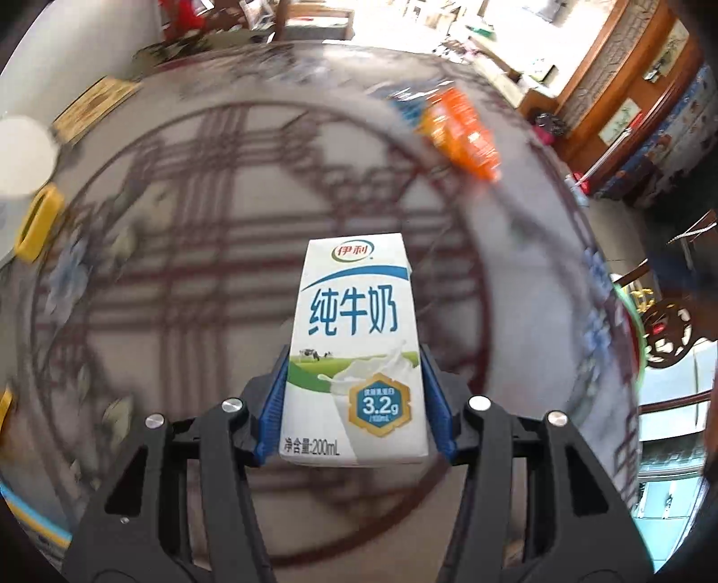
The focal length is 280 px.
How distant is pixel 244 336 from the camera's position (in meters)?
0.160

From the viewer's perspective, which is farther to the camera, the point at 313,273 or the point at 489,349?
the point at 489,349

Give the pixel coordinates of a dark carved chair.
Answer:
(668, 332)

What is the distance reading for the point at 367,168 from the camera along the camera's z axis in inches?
8.97

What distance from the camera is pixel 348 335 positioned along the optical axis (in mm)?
108

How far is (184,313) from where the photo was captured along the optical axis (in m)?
0.158

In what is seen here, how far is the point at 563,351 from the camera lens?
0.189 meters

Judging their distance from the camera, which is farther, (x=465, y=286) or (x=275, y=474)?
(x=465, y=286)

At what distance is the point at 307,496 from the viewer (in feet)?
0.416

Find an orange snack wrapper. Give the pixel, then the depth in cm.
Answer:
(462, 135), 21.4 cm

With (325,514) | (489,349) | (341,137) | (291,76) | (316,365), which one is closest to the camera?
(316,365)

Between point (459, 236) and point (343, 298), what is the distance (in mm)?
138

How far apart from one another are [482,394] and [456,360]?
33 millimetres

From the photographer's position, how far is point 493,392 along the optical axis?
16.8cm

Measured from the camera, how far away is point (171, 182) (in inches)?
7.70

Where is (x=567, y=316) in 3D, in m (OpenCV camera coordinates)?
(0.198, 0.033, 0.203)

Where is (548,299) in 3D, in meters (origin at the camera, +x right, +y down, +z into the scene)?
(0.173, 0.017, 0.206)

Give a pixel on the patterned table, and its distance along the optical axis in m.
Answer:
(179, 269), 0.168 m

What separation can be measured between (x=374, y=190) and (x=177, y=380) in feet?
0.671

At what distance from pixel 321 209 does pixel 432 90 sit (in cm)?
28.2
